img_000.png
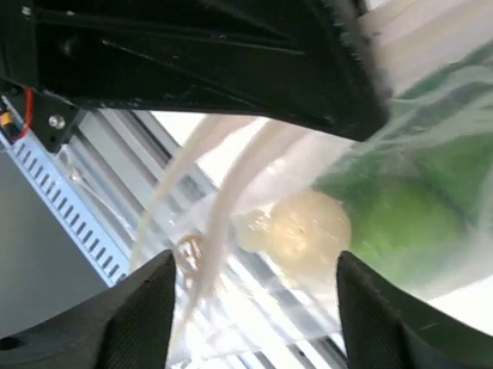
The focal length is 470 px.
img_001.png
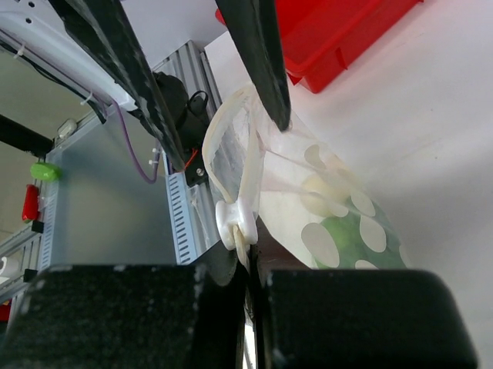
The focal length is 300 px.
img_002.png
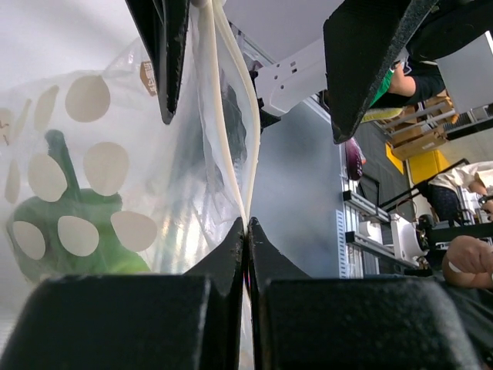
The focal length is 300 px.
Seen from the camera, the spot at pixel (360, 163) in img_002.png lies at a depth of 94 centimetres.
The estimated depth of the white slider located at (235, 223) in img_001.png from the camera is 11 centimetres.
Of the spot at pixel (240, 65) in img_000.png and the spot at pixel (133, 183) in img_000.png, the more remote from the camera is the spot at pixel (133, 183) in img_000.png.
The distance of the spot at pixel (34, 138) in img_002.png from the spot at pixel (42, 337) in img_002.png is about 41 centimetres.
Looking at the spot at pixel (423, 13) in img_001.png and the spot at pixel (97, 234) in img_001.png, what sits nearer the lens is the spot at pixel (423, 13) in img_001.png.
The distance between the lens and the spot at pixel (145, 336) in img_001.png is 3 centimetres.
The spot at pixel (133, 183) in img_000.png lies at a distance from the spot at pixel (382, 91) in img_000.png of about 34 centimetres.
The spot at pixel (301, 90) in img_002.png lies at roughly 43 centimetres from the camera.
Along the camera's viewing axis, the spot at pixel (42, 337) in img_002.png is 3 centimetres out.
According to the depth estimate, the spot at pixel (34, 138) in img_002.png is 36 centimetres from the camera.
